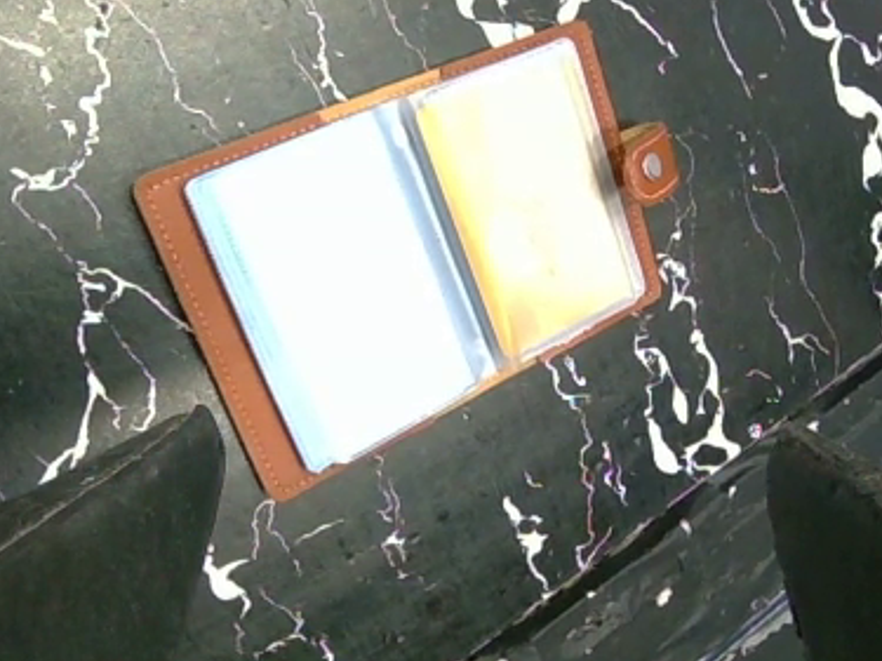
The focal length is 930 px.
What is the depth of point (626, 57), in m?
0.327
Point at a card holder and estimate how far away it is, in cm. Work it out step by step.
Pixel: (368, 274)
Opposite edges: (201, 343), (666, 138)
Size in the image = √((666 − 201)² + (343 − 138)²) = 508 px
Real size ≈ 16.3 cm
Distance = focal length × real size ÷ size in the image = 930 × 16.3 ÷ 508 = 29.8 cm
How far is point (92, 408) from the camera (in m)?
0.255
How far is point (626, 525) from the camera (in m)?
0.352
